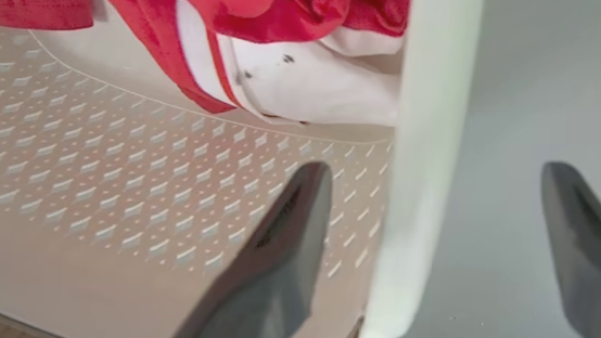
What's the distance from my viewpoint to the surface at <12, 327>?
Its depth is about 8.5 inches.
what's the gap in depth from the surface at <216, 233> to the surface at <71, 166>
About 1.6 inches further away.
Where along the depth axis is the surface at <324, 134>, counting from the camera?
Around 10.5 inches.
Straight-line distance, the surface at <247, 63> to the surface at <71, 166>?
approx 4.0 inches
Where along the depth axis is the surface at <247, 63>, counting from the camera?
Close to 9.5 inches.
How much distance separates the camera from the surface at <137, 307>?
The camera is 8.5 inches from the surface at <137, 307>.
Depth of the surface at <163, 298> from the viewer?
Maybe 8.6 inches.
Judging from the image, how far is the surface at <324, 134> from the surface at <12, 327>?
It's about 5.6 inches.
